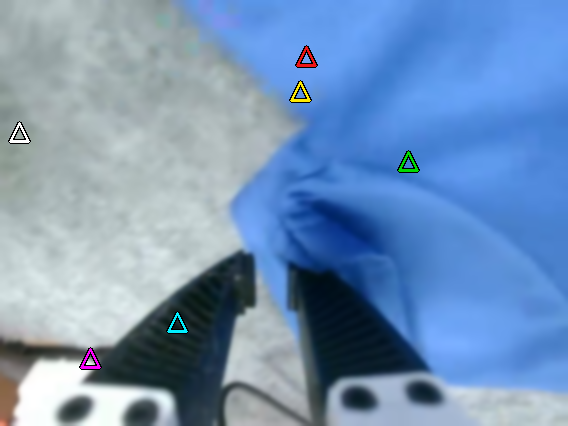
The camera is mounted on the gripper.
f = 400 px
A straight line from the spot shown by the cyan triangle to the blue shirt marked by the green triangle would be 7.1 centimetres long.
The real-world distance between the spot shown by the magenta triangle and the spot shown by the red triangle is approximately 18.2 centimetres.
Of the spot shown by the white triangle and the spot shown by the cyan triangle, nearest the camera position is the spot shown by the cyan triangle.
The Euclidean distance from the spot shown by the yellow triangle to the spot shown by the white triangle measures 8.9 centimetres.
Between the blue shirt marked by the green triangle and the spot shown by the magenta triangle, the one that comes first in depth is the blue shirt marked by the green triangle.
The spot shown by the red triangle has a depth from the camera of 9.5 centimetres.
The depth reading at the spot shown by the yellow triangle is 10.1 centimetres.
